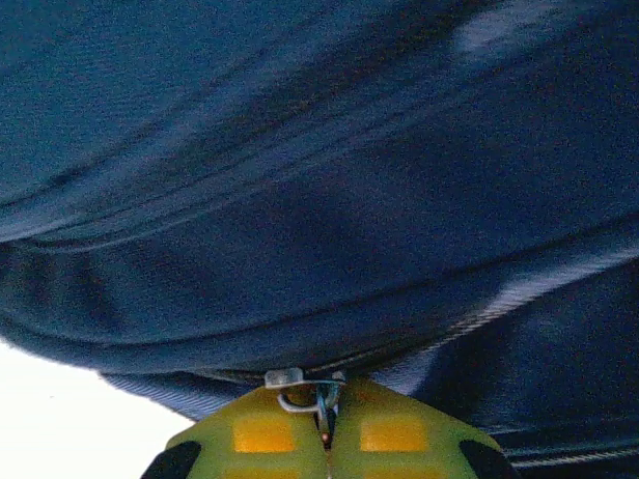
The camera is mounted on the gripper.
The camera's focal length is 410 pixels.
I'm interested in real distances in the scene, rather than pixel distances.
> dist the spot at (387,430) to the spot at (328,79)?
about 6.3cm
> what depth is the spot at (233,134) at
about 7.7cm
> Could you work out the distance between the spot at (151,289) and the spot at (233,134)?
about 4.0cm
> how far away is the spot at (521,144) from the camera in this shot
about 7.2cm
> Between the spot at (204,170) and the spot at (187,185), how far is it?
about 0.5cm
